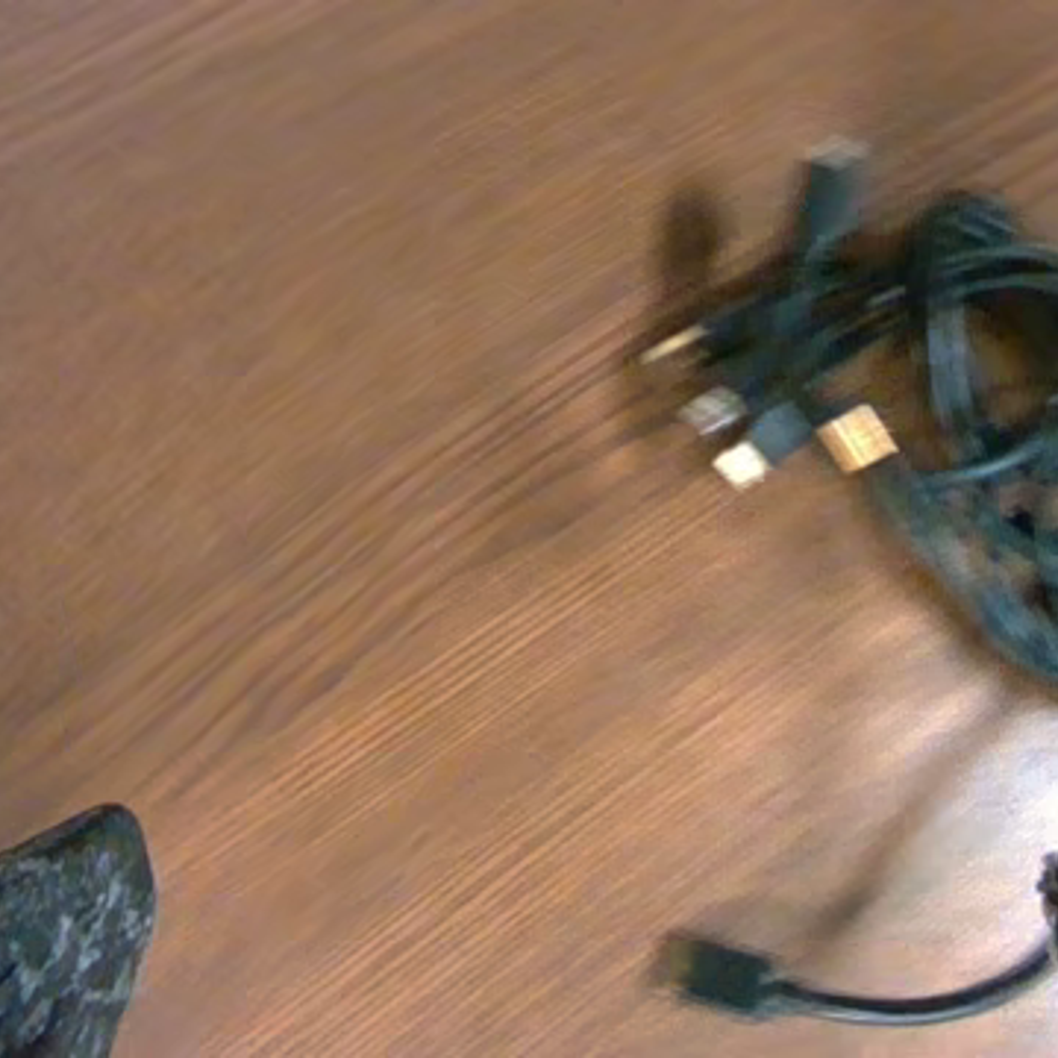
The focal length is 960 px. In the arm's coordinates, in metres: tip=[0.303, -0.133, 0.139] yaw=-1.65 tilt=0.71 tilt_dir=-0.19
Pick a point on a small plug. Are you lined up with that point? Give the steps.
Small plug: pixel (724, 980)
Spot straight below the gripper: (563, 809)
Offset right in the image: about 0.039 m
Offset up in the image: about -0.039 m
Image right, in the arm's axes = (cos(yaw), sin(yaw)) = (cos(-1.65), sin(-1.65)) = (-0.079, -0.997)
Image up, in the arm's axes = (-sin(yaw), cos(yaw)) = (0.997, -0.079)
Move = offset right * image right + offset up * image up = 0.039 * (-0.079, -0.997) + (-0.039) * (0.997, -0.079) = (-0.042, -0.036) m
Target = tip + move = (0.303, -0.133) + (-0.042, -0.036) = (0.261, -0.169) m
Distance to move = sqrt((-0.042)^2 + (-0.036)^2) = 0.055 m
Lined up (within 0.02 m)? 0.055 >= 0.02, so no
